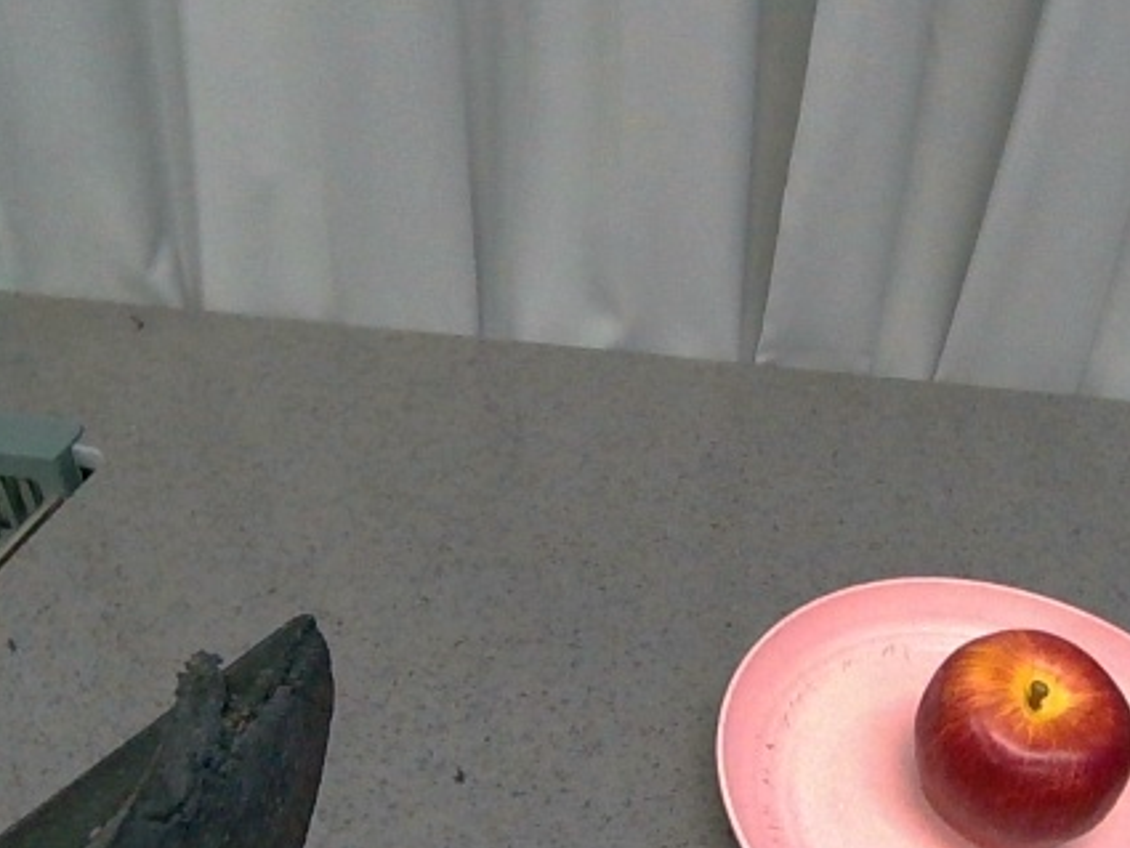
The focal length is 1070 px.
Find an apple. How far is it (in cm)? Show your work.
Pixel: (1024, 727)
Opposite edges: (944, 819), (1098, 665)
Size in pixels = sqrt((1098 - 944)^2 + (819 - 665)^2) = 218 px
Real size: about 8.2 cm
Depth = focal length * real size / size in pixels = 1070 * 8.2 / 218 = 40.2 cm
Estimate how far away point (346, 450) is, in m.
0.640
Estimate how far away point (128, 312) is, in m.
0.776
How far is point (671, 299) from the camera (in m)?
0.740
